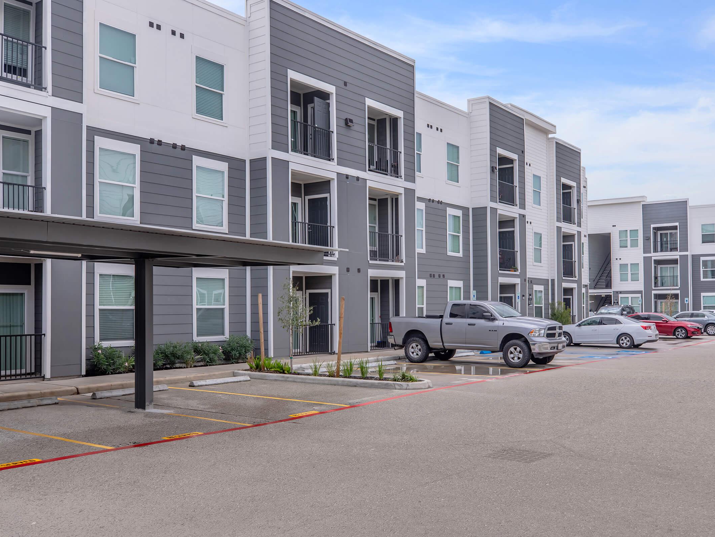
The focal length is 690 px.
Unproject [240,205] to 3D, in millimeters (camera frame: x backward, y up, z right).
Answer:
(-21796, 1971, -3676)

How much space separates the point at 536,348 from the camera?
20302mm

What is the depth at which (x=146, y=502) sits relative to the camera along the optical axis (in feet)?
22.8

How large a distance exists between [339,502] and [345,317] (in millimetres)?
17600

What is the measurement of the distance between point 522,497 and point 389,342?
17.0 metres

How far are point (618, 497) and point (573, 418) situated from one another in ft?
15.8

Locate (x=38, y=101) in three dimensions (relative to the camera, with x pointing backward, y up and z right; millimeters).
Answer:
(-16107, 3868, -7407)

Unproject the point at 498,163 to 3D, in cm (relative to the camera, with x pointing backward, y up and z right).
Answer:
(-3551, 540, 727)

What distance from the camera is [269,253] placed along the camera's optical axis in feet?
44.1

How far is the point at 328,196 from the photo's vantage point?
24290mm

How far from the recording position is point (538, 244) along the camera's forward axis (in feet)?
128

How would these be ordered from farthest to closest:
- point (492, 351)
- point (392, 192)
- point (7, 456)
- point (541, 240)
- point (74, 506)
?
point (541, 240)
point (392, 192)
point (492, 351)
point (7, 456)
point (74, 506)

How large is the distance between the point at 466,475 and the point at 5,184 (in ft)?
44.7

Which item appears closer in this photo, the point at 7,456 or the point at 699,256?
the point at 7,456

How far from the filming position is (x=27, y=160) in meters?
17.1

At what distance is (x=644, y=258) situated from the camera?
2321 inches

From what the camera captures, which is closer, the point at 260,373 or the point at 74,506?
the point at 74,506

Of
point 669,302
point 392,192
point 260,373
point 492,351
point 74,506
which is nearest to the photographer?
point 74,506

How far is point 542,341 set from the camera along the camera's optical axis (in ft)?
66.8

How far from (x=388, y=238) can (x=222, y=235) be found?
16048mm

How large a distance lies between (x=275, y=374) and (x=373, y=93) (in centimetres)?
1314

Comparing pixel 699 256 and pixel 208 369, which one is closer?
pixel 208 369

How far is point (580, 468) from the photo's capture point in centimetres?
810
